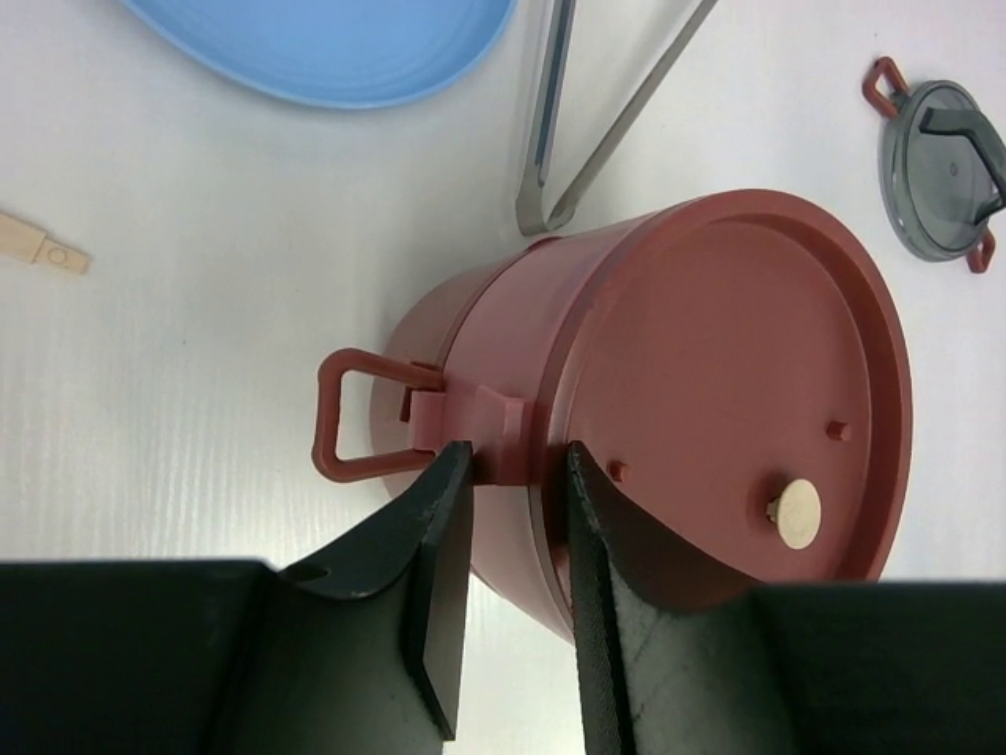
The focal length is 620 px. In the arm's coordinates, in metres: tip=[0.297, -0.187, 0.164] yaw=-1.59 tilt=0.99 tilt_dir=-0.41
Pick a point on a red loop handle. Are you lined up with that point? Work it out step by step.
Red loop handle: pixel (351, 360)
Spot straight below the gripper: (514, 457)
Error right in the picture ≈ -0.028 m
Error up in the picture ≈ 0.025 m
Picture right, in the arm's axes = (cos(yaw), sin(yaw)) = (cos(-1.59), sin(-1.59)) = (-0.019, -1.000)
Picture up, in the arm's axes = (-sin(yaw), cos(yaw)) = (1.000, -0.019)
Move = error right × picture right + error up × picture up = -0.028 × (-0.019, -1.000) + 0.025 × (1.000, -0.019) = (0.026, 0.028) m
Goal = tip + move = (0.297, -0.187) + (0.026, 0.028) = (0.323, -0.159) m
Length of the move = √(0.026² + 0.028²) = 0.038 m
Lined up (within 0.02 m)? 0.038 ≥ 0.02, so no
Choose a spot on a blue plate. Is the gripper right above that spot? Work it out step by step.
Blue plate: pixel (330, 54)
Spot straight below the gripper: (514, 457)
Error right in the picture ≈ -0.013 m
Error up in the picture ≈ 0.163 m
Picture right, in the arm's axes = (cos(yaw), sin(yaw)) = (cos(-1.59), sin(-1.59)) = (-0.019, -1.000)
Picture up, in the arm's axes = (-sin(yaw), cos(yaw)) = (1.000, -0.019)
Move = error right × picture right + error up × picture up = -0.013 × (-0.019, -1.000) + 0.163 × (1.000, -0.019) = (0.163, 0.010) m
Goal = tip + move = (0.297, -0.187) + (0.163, 0.010) = (0.460, -0.177) m
Length of the move = √(0.163² + 0.010²) = 0.163 m
Lined up (within 0.02 m)? 0.163 ≥ 0.02, so no
